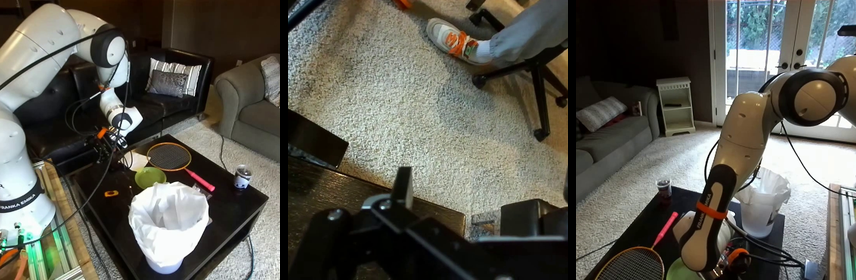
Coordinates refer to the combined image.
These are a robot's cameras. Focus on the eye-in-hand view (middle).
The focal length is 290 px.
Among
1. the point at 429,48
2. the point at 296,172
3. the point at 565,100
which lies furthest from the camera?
the point at 565,100

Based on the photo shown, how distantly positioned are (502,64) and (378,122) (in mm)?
742

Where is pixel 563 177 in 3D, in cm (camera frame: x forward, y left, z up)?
(132.0, -63.4, -17.8)

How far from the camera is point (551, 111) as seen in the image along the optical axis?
4.885ft

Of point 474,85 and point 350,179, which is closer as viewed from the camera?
point 350,179

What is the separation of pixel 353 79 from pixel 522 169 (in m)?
0.756

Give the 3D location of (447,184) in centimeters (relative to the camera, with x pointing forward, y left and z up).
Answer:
(95.6, -6.6, -15.1)

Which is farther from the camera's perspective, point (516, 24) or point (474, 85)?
point (474, 85)

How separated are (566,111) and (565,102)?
0.059 meters

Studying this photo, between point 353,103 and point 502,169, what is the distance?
2.027 feet

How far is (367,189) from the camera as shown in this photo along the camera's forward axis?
0.374 m

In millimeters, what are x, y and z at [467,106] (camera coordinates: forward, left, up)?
(1146, -159, 136)

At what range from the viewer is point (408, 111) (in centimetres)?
98.5

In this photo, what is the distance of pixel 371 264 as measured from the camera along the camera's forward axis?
343mm

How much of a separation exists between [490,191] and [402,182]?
3.122ft

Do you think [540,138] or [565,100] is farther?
[565,100]

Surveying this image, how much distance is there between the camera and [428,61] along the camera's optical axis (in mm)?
1123

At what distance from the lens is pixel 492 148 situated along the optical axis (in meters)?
1.137

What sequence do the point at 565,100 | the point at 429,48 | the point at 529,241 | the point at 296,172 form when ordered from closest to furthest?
the point at 529,241 < the point at 296,172 < the point at 429,48 < the point at 565,100

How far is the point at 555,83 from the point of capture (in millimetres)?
1464

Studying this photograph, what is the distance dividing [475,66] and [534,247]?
1.242m

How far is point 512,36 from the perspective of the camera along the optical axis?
0.889 metres

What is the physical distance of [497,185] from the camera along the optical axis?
1.073 metres
